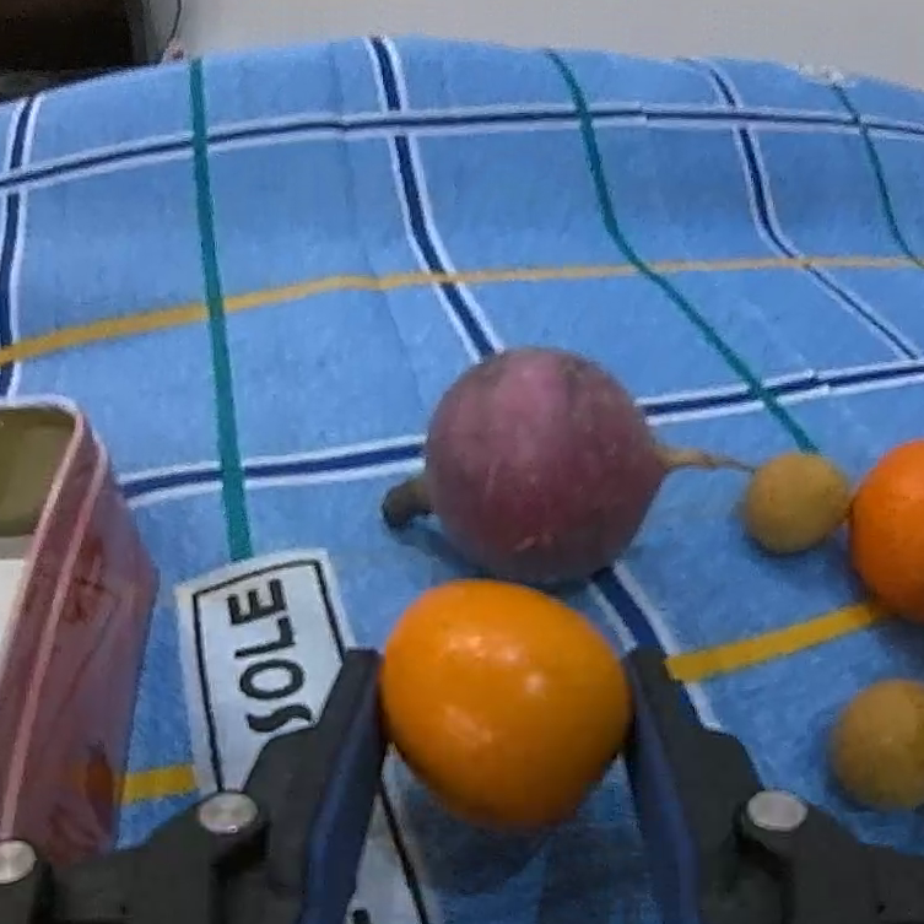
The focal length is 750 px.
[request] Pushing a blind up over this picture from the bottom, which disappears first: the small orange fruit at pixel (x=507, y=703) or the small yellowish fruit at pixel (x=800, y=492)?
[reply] The small orange fruit
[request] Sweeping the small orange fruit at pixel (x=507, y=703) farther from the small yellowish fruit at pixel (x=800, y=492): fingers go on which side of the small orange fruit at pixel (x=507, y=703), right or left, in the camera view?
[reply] Right
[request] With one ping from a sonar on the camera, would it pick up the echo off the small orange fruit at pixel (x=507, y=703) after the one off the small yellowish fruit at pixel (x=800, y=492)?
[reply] No
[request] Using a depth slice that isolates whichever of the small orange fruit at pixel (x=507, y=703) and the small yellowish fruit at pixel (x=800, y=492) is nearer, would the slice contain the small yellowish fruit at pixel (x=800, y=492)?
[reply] No
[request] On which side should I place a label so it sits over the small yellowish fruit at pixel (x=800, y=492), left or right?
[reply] Right
